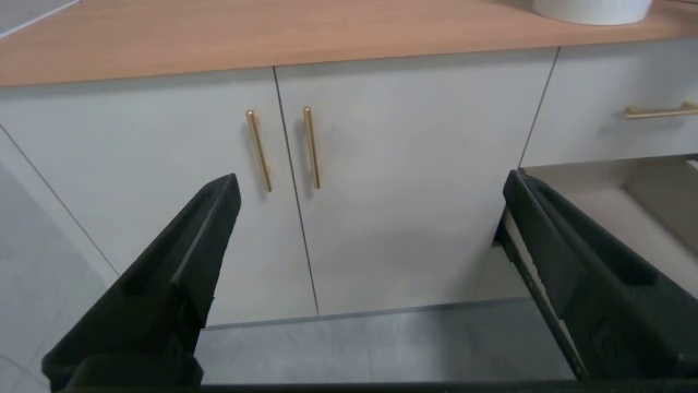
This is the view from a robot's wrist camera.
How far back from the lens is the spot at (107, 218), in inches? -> 24.3 inches
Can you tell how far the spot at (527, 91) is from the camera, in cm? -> 53.4 centimetres
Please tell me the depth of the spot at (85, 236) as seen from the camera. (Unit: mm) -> 639 millimetres
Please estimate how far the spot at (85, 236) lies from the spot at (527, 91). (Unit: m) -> 0.783 metres
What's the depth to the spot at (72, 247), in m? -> 0.649 metres
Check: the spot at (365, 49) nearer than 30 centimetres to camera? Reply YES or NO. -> NO
